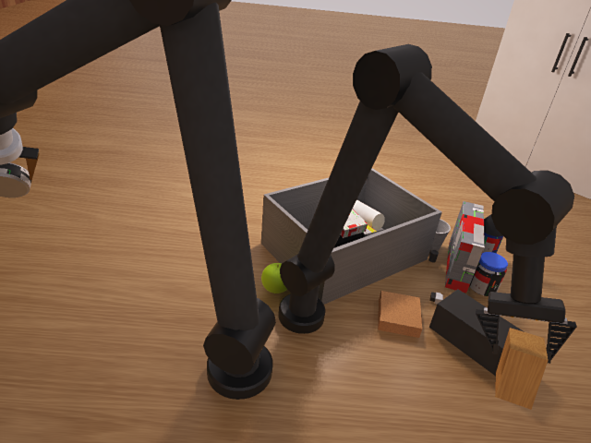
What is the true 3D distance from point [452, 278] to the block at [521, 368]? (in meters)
0.550 meters.
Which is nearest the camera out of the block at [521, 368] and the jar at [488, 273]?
The block.
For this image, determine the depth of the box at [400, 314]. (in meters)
1.110 meters.
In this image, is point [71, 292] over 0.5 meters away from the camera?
Yes.
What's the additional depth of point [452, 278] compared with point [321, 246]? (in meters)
0.304 meters.
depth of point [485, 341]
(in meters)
1.009 meters.
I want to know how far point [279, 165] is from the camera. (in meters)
1.790 meters.
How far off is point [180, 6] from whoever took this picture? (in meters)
0.545 meters.
